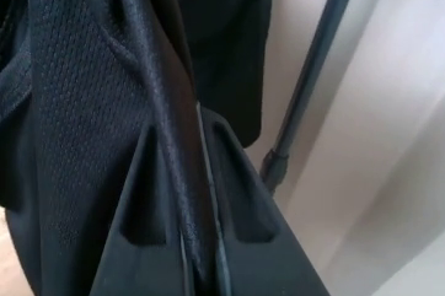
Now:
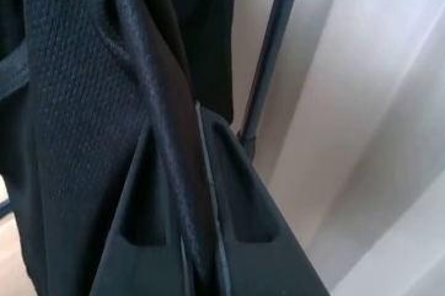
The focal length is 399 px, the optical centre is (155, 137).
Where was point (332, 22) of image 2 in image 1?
[368, 44]
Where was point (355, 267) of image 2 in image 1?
[376, 291]
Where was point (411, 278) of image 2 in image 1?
out of view
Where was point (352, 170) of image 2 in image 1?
[378, 192]
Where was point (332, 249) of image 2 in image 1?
[352, 271]
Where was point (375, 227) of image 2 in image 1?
[399, 252]
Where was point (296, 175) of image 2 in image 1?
[320, 193]
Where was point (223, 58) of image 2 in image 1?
[254, 73]
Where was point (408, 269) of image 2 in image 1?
out of view
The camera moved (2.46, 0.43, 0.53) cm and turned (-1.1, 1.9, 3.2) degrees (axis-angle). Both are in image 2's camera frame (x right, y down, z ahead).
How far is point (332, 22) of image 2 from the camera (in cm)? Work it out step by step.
In image 1: (368, 44)
Lens distortion: small
Without the rotation = (368, 44) rotated by (1.1, -1.9, -3.2) degrees = (347, 26)
Shift in x = 347 - 332 = 15 px
Pixels from centre = 347 - 155 = 192 px
Depth = (focal length × move right - pixels from centre × move ahead) / shift = (399 × 2.46 - 192 × 0.53) / 15 = (981.54 - 101.76) / 15 = 879.78 / 15 = 58.7 cm
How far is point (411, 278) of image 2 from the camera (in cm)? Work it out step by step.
In image 1: out of view, so can't triangulate
Depth by eye ≈ 72.3 cm
